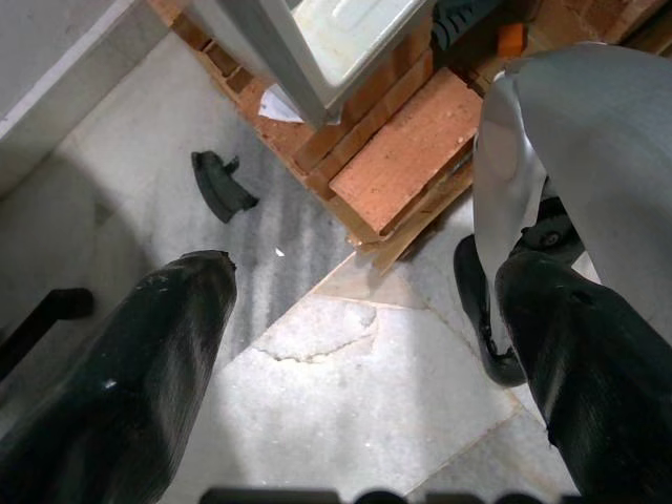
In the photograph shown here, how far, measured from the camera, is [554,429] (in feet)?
0.258

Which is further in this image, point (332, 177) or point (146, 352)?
point (332, 177)

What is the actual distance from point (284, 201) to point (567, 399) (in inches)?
23.79

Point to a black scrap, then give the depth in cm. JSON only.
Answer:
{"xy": [219, 183], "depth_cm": 67.3}

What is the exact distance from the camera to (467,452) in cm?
55.5

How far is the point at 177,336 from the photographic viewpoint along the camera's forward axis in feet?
0.224

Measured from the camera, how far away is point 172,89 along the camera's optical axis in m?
0.709

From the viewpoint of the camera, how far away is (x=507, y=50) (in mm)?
563

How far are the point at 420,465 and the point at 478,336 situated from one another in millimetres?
189

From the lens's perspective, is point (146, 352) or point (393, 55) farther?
point (393, 55)

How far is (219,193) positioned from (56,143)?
354mm

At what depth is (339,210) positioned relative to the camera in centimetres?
60.1

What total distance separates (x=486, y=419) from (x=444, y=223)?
10.47 inches

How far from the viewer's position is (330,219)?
24.93 inches

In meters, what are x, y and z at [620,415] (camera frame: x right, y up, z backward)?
(0.040, -0.023, -0.061)

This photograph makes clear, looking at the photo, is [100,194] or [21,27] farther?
[100,194]

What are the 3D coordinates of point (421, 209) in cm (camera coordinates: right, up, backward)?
(10.0, 5.3, -53.5)

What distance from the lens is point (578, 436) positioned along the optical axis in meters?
0.071
